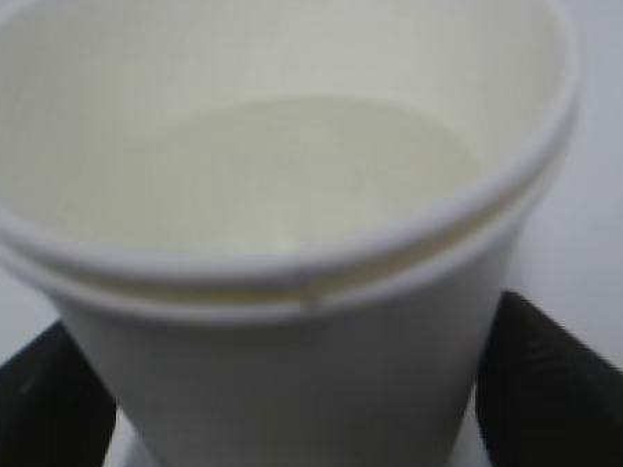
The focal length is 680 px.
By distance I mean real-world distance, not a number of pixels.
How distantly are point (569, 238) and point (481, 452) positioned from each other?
6.6 cm

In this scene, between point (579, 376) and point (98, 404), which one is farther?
point (98, 404)

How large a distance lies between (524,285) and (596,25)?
0.454ft

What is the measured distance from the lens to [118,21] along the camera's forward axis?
0.10 metres

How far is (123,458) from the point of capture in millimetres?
139

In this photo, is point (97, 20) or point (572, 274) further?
point (572, 274)

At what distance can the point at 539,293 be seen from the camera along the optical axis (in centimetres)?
16.3

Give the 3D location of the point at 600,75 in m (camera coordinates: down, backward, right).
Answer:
(-0.054, -0.229, 0.098)

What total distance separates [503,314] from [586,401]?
2.6cm

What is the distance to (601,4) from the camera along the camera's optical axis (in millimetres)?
265

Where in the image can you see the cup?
(300, 346)

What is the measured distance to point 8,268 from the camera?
0.586ft

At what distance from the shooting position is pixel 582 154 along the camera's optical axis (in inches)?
7.85

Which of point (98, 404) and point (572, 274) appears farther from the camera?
point (572, 274)

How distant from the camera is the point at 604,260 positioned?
0.555ft

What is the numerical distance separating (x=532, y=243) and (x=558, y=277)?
0.039 ft

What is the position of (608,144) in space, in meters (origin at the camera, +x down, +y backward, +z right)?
(-0.027, -0.202, 0.088)

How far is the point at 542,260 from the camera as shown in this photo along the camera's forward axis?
0.17 metres
